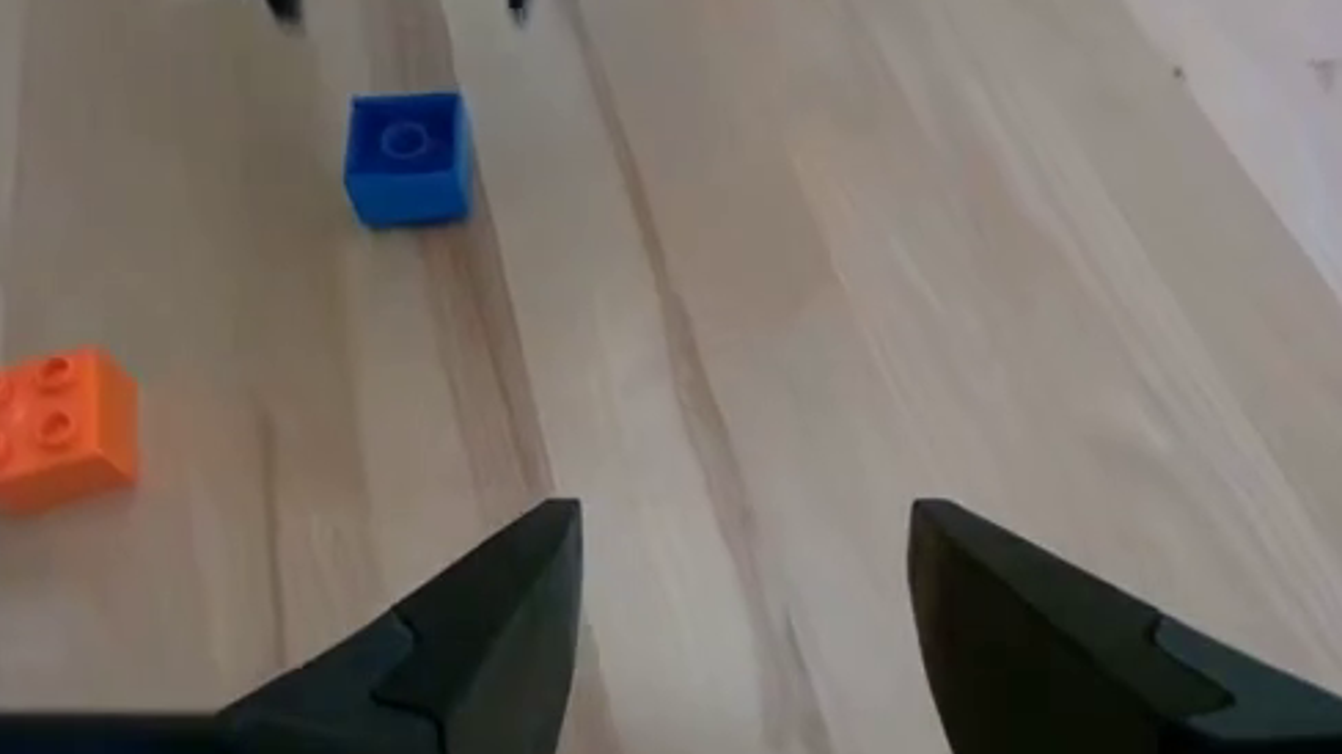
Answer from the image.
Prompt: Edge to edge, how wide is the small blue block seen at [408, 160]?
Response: It measures about 1.3 in.

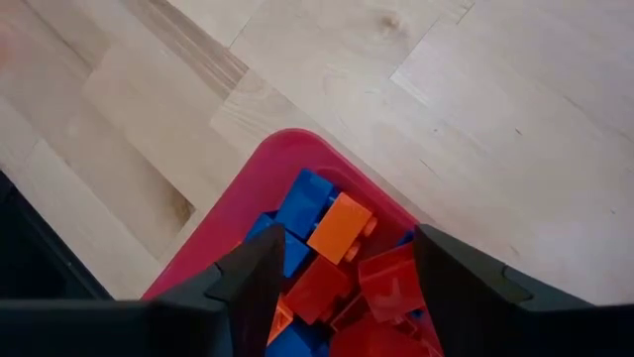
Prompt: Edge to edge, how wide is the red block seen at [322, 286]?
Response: It measures about 0.8 in.

